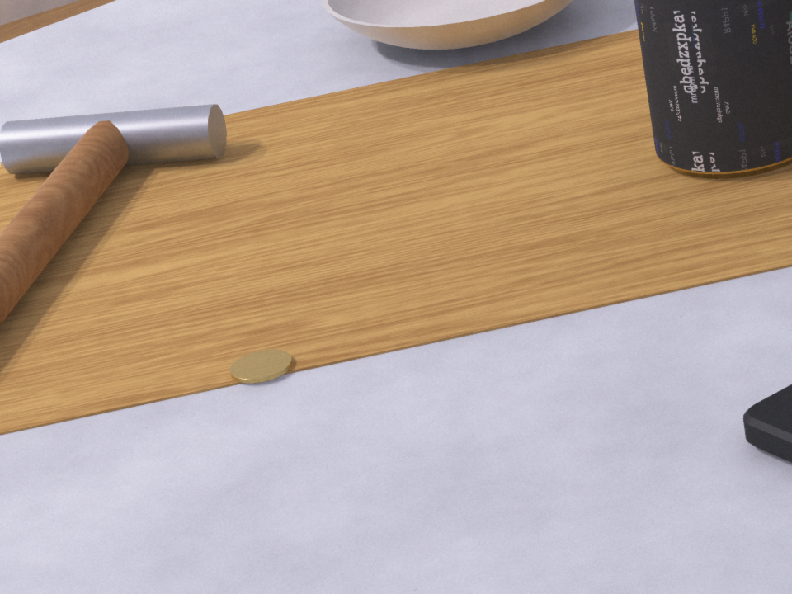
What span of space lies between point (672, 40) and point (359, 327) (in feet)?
0.618

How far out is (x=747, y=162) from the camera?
1.110 metres

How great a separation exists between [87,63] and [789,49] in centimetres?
47.2

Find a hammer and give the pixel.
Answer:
(87, 174)

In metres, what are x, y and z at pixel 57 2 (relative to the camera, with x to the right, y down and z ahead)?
(-0.498, -0.434, 3.747)

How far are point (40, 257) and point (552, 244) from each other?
231 mm

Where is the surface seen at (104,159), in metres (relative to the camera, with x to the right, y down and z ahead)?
(-0.140, -0.066, 1.221)

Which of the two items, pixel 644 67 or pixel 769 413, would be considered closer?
pixel 769 413

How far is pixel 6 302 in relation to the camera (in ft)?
3.609

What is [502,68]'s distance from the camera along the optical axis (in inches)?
51.00

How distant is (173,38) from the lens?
56.53 inches

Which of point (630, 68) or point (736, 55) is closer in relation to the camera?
point (736, 55)

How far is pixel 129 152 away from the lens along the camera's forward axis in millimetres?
1247

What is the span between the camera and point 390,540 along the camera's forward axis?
0.887 meters

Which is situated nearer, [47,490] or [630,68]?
[47,490]

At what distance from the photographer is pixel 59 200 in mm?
1173

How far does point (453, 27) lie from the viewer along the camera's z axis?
4.227 feet

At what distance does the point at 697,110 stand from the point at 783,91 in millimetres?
38
